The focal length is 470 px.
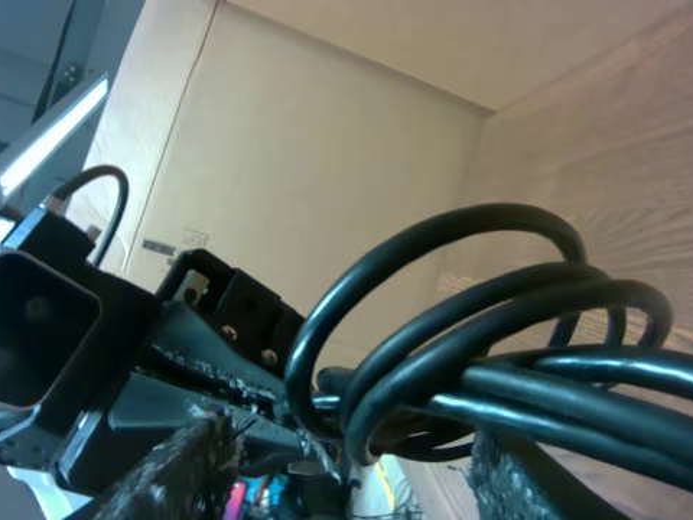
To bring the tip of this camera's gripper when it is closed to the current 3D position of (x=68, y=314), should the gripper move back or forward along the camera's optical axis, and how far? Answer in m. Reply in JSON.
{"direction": "forward", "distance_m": 0.060}

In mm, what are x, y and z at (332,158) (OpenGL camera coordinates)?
(-29, 231, -1066)

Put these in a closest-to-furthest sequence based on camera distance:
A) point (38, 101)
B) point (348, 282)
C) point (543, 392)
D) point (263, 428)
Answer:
point (543, 392) < point (348, 282) < point (263, 428) < point (38, 101)

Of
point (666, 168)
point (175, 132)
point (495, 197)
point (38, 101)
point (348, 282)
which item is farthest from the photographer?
point (38, 101)

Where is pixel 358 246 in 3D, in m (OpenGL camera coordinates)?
(0.030, 0.032, -1.096)

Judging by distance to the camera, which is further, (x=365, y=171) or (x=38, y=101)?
(x=38, y=101)

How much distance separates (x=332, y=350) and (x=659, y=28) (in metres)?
0.845

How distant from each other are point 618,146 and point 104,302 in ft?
2.045

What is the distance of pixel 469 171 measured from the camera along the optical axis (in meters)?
1.086

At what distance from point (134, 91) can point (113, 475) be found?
40.36 inches

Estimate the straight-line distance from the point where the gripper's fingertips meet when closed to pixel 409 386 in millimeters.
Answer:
13

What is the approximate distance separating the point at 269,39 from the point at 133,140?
1.200ft

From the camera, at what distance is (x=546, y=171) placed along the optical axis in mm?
744

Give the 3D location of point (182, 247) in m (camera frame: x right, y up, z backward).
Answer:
(-0.359, 0.027, -1.046)

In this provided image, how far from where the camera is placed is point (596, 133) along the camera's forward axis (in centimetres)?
64.2

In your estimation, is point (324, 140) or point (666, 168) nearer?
point (666, 168)

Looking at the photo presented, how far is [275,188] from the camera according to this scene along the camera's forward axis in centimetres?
105.8

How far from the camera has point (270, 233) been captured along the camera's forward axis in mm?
1067

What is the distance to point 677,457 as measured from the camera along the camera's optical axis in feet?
0.223

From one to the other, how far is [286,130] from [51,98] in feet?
9.472

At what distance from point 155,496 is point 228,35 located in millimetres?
1108

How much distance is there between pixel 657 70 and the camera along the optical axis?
1.825ft

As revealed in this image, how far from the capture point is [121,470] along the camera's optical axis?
0.543ft

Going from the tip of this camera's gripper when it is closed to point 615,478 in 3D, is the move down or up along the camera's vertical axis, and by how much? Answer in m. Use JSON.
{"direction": "down", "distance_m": 0.181}

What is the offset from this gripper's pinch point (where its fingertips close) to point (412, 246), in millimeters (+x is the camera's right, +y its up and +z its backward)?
(12, 37, -8)

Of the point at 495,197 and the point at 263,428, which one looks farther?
the point at 495,197

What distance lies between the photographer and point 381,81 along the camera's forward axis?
1.059m
